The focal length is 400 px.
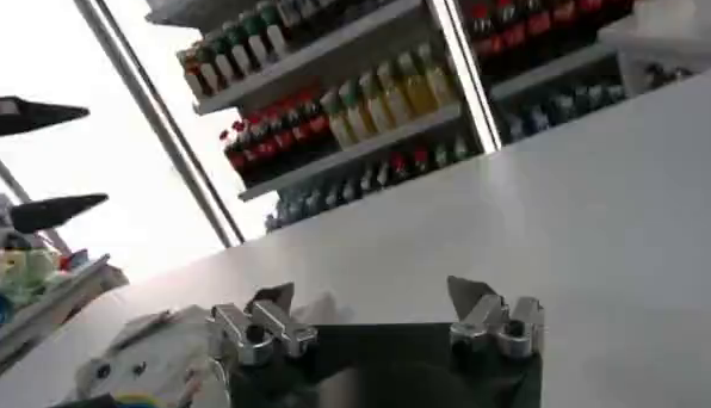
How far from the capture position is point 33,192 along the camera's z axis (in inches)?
102.49

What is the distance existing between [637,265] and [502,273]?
0.091m

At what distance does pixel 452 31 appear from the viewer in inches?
41.87

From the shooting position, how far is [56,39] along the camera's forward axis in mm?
2130

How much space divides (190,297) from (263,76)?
3.170 ft

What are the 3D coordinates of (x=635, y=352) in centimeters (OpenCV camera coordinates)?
(15.2, 8.1, 20.9)

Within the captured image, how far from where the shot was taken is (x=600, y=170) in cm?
39.2

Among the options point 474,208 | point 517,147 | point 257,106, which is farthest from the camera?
point 257,106

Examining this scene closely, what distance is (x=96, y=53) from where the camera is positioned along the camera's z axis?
2123 millimetres

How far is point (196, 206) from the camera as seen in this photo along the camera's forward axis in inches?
94.76

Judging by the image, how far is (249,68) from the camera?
54.86 inches

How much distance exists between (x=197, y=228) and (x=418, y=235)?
7.515 ft

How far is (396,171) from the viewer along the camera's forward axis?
1.390 m

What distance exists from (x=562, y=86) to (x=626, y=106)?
0.941m

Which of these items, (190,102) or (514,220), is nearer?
(514,220)

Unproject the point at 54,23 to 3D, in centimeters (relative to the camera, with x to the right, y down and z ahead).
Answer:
(-158.5, -94.9, 209.4)

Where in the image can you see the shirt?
(144, 363)

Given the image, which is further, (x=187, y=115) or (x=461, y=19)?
(x=187, y=115)
